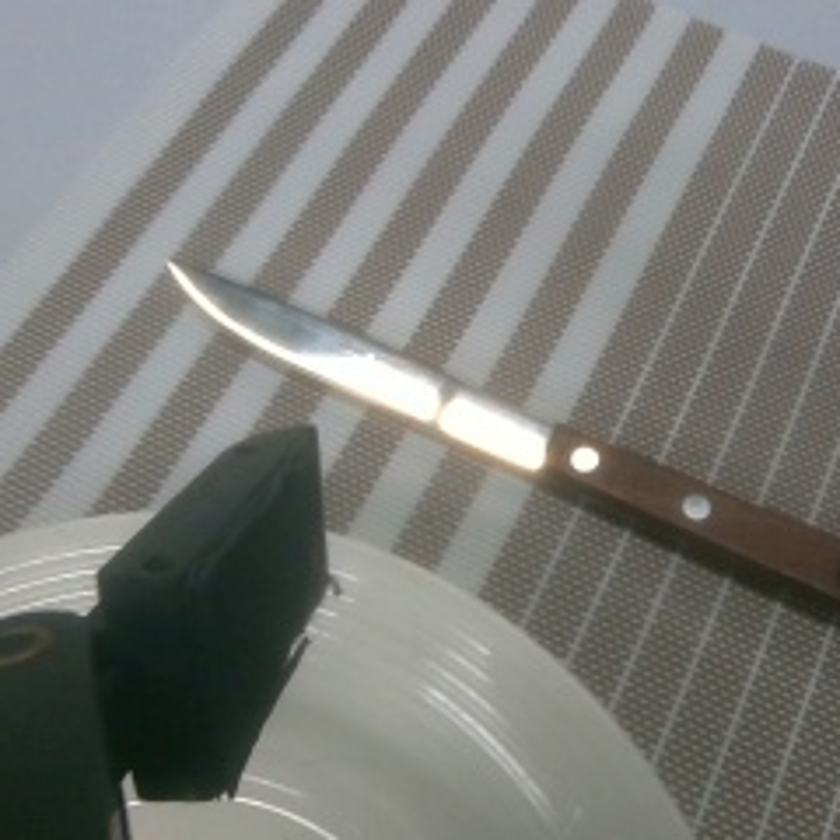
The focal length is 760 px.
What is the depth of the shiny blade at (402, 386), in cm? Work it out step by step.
True size ≈ 10.8 cm
Edge pixels: (178, 286), (545, 451)
Apparent size = √((545 − 178)² + (451 − 286)²) = 402 px
Distance from the camera = focal length × true size ÷ apparent size = 760 × 10.8 ÷ 402 = 20.4 cm
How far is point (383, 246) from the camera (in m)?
0.210
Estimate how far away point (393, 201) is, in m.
0.215
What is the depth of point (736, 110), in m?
0.231
